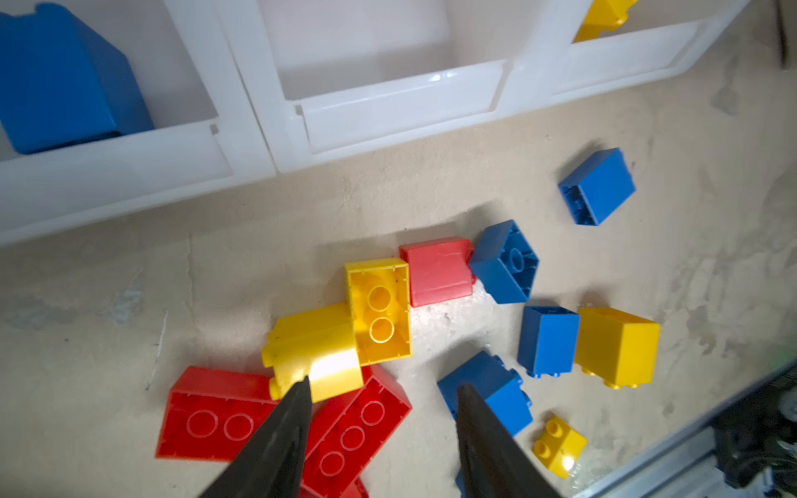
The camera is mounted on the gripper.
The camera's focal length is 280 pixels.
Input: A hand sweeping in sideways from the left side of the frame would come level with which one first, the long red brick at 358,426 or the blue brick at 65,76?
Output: the blue brick
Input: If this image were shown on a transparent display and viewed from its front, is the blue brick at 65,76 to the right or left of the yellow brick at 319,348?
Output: left
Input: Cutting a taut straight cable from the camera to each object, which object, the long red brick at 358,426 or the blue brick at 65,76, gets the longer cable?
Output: the long red brick
